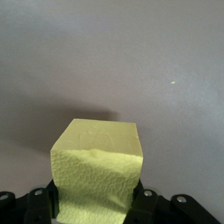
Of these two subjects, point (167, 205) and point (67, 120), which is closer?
point (167, 205)

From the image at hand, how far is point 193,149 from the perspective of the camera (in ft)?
0.72

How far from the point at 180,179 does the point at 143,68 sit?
0.485 feet

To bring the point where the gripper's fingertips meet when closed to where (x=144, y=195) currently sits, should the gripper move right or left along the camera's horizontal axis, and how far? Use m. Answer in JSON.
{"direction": "right", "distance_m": 0.033}

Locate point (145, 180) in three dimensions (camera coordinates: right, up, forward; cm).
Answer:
(4.2, -8.6, 22.6)

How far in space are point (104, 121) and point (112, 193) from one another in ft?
0.22

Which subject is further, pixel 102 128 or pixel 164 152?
pixel 164 152

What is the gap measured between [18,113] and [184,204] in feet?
0.58

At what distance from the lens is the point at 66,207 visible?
126mm

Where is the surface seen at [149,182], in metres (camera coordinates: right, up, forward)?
(0.047, -0.089, 0.227)

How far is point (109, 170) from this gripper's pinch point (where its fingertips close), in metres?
0.05

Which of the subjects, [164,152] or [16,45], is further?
[164,152]

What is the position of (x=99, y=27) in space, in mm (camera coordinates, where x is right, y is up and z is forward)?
(-13, 82, 175)

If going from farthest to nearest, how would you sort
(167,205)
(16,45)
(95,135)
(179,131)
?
(179,131)
(16,45)
(95,135)
(167,205)

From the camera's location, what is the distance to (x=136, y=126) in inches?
8.10

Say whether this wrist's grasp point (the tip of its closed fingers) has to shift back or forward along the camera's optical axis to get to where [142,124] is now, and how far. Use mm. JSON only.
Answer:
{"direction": "forward", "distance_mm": 42}

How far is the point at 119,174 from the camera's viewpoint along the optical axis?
11.8 cm

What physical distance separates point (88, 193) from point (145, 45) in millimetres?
146

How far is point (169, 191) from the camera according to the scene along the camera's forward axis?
23.3 centimetres

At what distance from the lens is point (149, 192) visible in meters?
0.12

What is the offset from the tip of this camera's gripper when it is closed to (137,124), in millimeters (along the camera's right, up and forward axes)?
(42, 50, 42)

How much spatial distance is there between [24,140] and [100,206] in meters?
0.12

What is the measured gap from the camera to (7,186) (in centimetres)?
21.6

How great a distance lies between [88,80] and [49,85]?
41 mm

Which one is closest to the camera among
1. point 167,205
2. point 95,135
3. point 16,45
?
point 167,205

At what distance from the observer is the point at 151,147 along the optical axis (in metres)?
0.21

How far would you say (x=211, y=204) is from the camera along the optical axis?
24.3 centimetres
